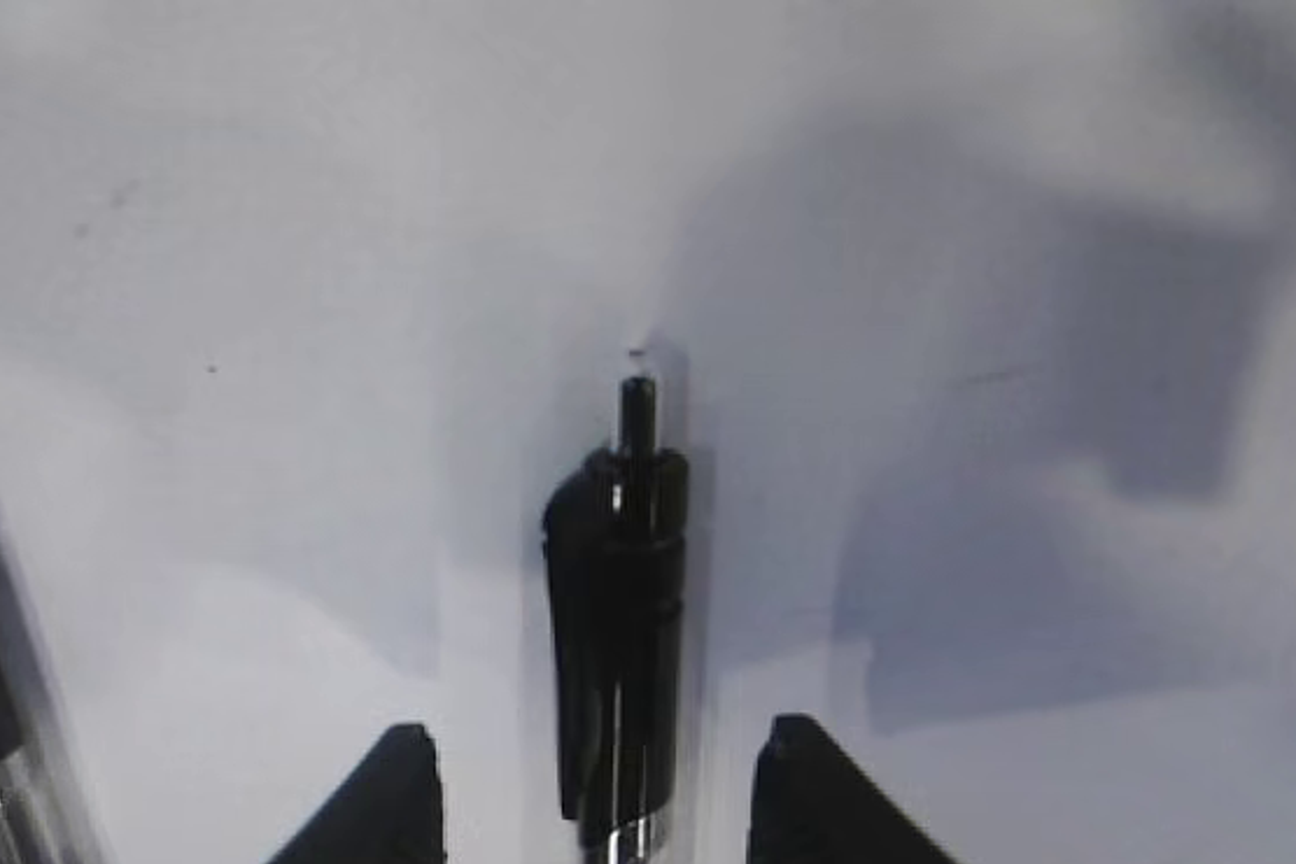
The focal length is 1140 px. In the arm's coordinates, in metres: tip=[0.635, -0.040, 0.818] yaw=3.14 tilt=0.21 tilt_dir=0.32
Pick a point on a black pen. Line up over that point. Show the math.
Black pen: at (621, 769)
Going straight down, the gripper lands at: (603, 701)
Gap right in the image ≈ 0.002 m
Gap up in the image ≈ -0.008 m
Image right, in the arm's axes = (cos(yaw), sin(yaw)) = (cos(3.14), sin(3.14)) = (-1.000, 0.002)
Image up, in the arm's axes = (-sin(yaw), cos(yaw)) = (-0.002, -1.000)
Move = gap right × image right + gap up × image up = 0.002 × (-1.000, 0.002) + (-0.008) × (-0.002, -1.000) = (-0.002, 0.008) m
New position = tip + move = (0.635, -0.040) + (-0.002, 0.008) = (0.633, -0.032) m
Distance to move = √((-0.002)² + 0.008²) = 0.008 m
Already lined up (within 0.02 m)? 0.008 < 0.02, so yes
